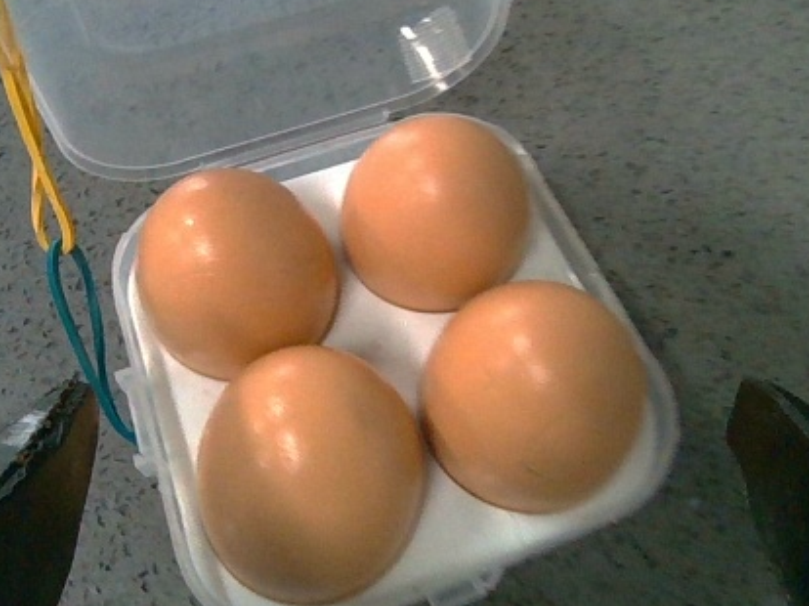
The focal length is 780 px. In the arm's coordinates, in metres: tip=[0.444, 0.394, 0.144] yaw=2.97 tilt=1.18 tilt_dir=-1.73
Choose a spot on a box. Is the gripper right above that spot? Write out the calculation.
Box: at (358, 605)
Spot straight below the gripper: (384, 495)
Gap right in the image ~ -0.004 m
Gap up in the image ~ -0.012 m
Image right, in the arm's axes = (cos(yaw), sin(yaw)) = (cos(2.97), sin(2.97)) = (-0.985, 0.171)
Image up, in the arm's axes = (-sin(yaw), cos(yaw)) = (-0.171, -0.985)
Move = gap right * image right + gap up * image up = -0.004 * (-0.985, 0.171) + (-0.012) * (-0.171, -0.985) = (0.006, 0.011) m
New position = tip + move = (0.444, 0.394) + (0.006, 0.011) = (0.450, 0.405) m
Length of the move = sqrt(0.006**2 + 0.011**2) = 0.013 m
Lined up (within 0.02 m)? 0.013 < 0.02, so yes
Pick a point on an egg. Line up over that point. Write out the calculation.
Egg: at (307, 470)
Spot straight below the gripper: (384, 495)
Gap right in the image ~ -0.013 m
Gap up in the image ~ 0.003 m
Image right, in the arm's axes = (cos(yaw), sin(yaw)) = (cos(2.97), sin(2.97)) = (-0.985, 0.171)
Image up, in the arm's axes = (-sin(yaw), cos(yaw)) = (-0.171, -0.985)
Move = gap right * image right + gap up * image up = -0.013 * (-0.985, 0.171) + 0.003 * (-0.171, -0.985) = (0.012, -0.005) m
New position = tip + move = (0.444, 0.394) + (0.012, -0.005) = (0.456, 0.389) m
Length of the move = sqrt(0.012**2 + (-0.005)**2) = 0.013 m
Lined up already (within 0.02 m)? 0.013 < 0.02, so yes
